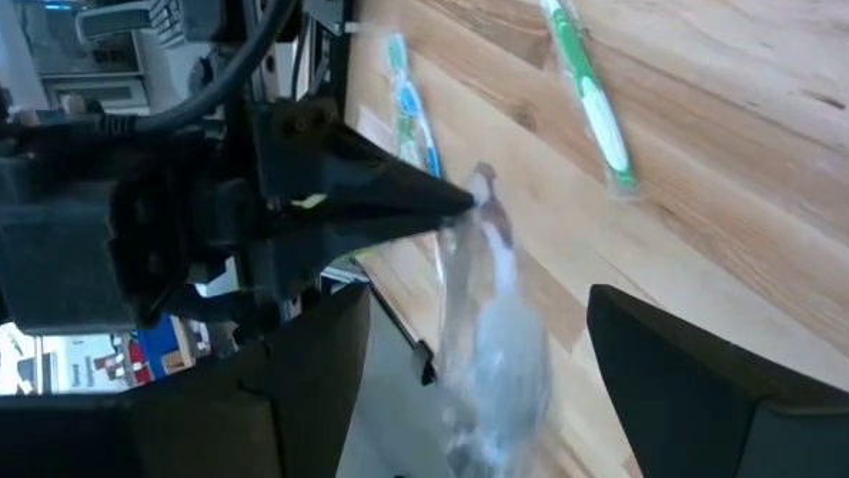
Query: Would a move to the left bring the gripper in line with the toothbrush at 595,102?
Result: No
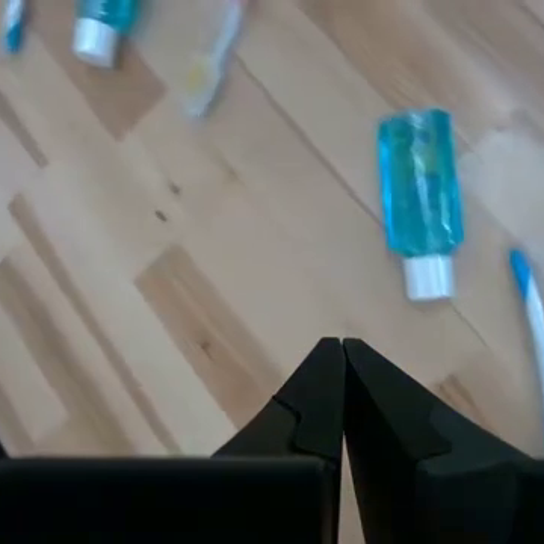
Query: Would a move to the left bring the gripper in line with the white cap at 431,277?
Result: No
